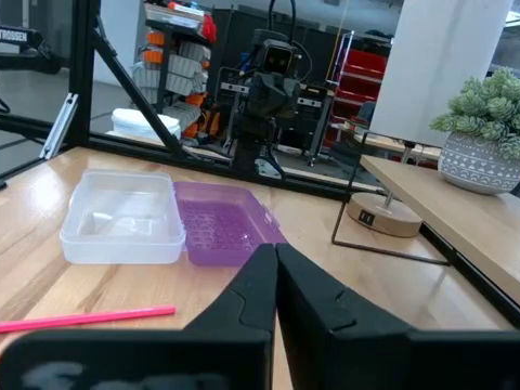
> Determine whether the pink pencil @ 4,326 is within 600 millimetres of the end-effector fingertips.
Yes
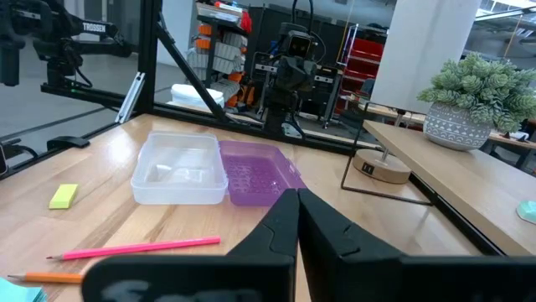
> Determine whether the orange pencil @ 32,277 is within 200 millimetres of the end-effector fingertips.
No
